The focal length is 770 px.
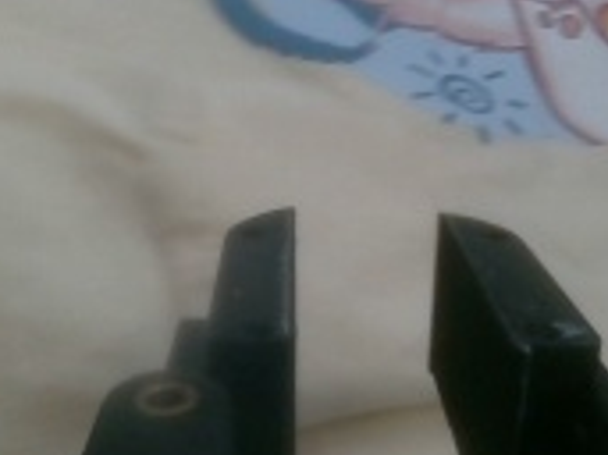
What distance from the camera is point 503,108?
0.659 feet

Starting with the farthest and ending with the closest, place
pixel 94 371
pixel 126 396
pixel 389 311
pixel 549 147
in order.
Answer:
pixel 549 147, pixel 389 311, pixel 94 371, pixel 126 396

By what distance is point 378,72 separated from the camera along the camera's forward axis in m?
0.198

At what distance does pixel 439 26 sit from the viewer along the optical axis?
0.705 feet

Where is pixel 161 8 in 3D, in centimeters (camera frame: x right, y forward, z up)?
(-3.5, 19.2, 5.4)

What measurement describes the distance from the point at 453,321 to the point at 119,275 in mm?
72

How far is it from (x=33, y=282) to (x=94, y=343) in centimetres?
1.7

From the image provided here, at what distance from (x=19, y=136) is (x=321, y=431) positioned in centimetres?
8.6

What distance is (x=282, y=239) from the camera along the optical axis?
0.101m

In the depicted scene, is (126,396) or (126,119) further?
(126,119)

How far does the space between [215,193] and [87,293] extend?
35 millimetres

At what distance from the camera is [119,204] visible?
155mm

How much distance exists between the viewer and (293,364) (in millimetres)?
80

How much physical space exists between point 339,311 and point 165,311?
0.113 feet

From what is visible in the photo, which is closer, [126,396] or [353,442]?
[126,396]

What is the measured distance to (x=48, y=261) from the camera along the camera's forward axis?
144mm

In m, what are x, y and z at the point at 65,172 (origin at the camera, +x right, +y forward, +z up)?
(-0.049, 0.156, 0.011)

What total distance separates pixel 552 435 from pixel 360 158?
0.360 ft

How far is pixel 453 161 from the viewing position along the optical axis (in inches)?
7.31

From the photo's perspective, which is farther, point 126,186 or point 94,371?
point 126,186

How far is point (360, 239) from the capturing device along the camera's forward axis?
0.541 feet

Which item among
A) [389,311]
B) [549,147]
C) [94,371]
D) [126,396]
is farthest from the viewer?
[549,147]

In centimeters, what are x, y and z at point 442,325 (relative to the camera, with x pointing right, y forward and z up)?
(1.8, 10.3, -1.3)
